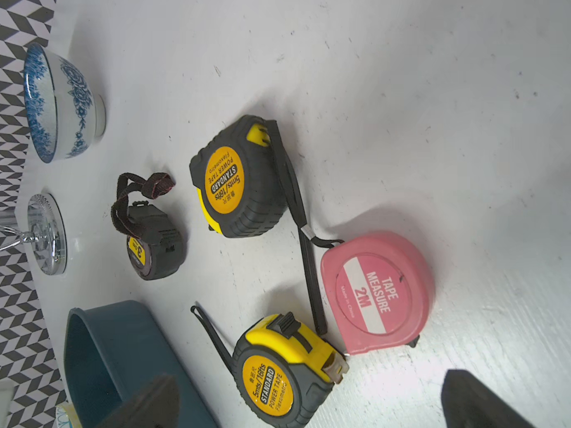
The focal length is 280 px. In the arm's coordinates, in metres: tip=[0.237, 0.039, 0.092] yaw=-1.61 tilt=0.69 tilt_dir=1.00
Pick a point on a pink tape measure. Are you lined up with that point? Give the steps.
Pink tape measure: at (375, 293)
Spot straight below the gripper: (371, 312)
Gap right in the image: about 0.002 m
Gap up in the image: about 0.010 m
Image right, in the arm's axes = (cos(yaw), sin(yaw)) = (cos(-1.61), sin(-1.61)) = (-0.039, -0.999)
Image up, in the arm's axes = (-sin(yaw), cos(yaw)) = (0.999, -0.039)
Move = gap right * image right + gap up * image up = 0.002 * (-0.039, -0.999) + 0.010 * (0.999, -0.039) = (0.010, -0.002) m
Target = tip + move = (0.237, 0.039) + (0.010, -0.002) = (0.247, 0.037) m
Distance to move = sqrt(0.010^2 + (-0.002)^2) = 0.010 m
Lined up (within 0.02 m)? 0.010 < 0.02, so yes
